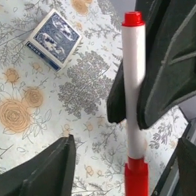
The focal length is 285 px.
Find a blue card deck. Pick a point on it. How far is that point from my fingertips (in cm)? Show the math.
Where the fingertips would meet: at (124, 140), depth ≈ 14.9 cm
Blue card deck: at (53, 40), depth ≈ 42.4 cm
Forward = object depth - fingertip depth = 42.4 - 14.9 = 27.5 cm
Right of the fingertips ≈ -11.0 cm
Down from the fingertips ≈ -11.6 cm
Straight-line distance = √(forward² + right² + down²) = √(27.5² + (-11.0)² + (-11.6)²) = 31.8 cm
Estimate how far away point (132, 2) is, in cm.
67.1
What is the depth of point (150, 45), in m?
0.137
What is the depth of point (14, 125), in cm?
34.7
